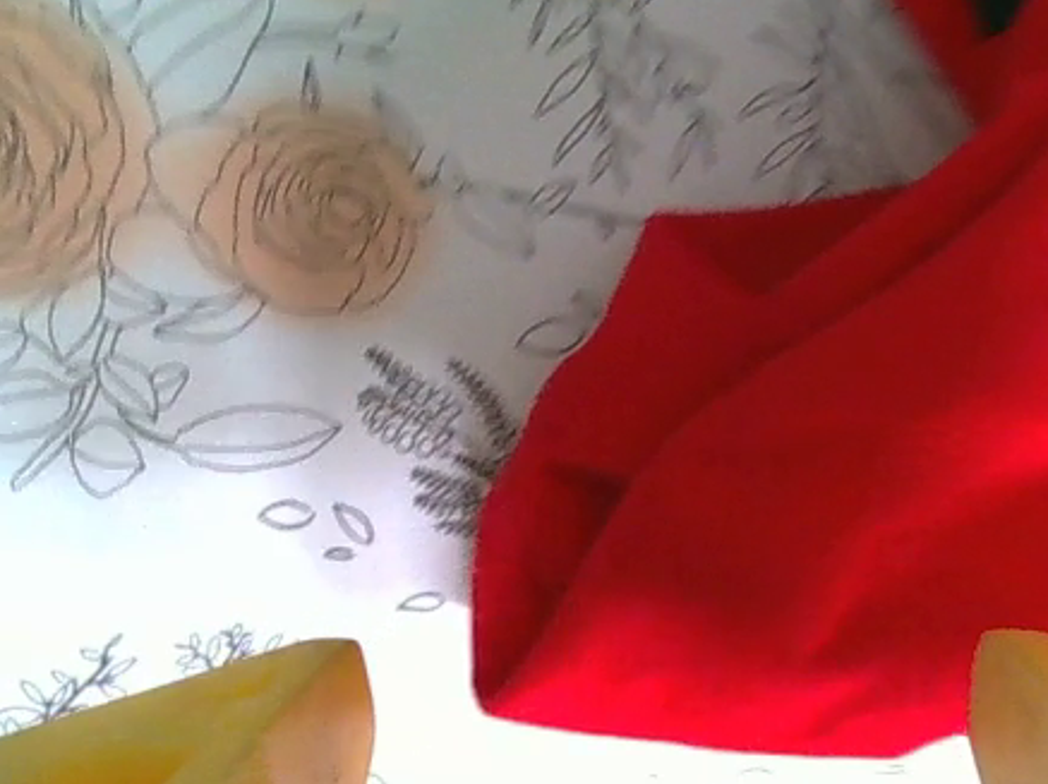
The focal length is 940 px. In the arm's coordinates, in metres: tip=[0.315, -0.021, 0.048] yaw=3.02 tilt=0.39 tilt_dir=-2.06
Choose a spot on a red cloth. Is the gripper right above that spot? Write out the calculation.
Red cloth: at (797, 459)
Where the gripper would land: (647, 608)
Offset right in the image ≈ 0.018 m
Offset up in the image ≈ 0.018 m
Image right, in the arm's axes = (cos(yaw), sin(yaw)) = (cos(3.02), sin(3.02)) = (-0.993, 0.121)
Image up, in the arm's axes = (-sin(yaw), cos(yaw)) = (-0.121, -0.993)
Move = offset right · image right + offset up · image up = 0.018 · (-0.993, 0.121) + 0.018 · (-0.121, -0.993) = (-0.020, -0.016) m
Target = tip + move = (0.315, -0.021) + (-0.020, -0.016) = (0.295, -0.037) m
Distance to move = √((-0.020)² + (-0.016)²) = 0.026 m
Lined up (within 0.02 m)? 0.026 ≥ 0.02, so no
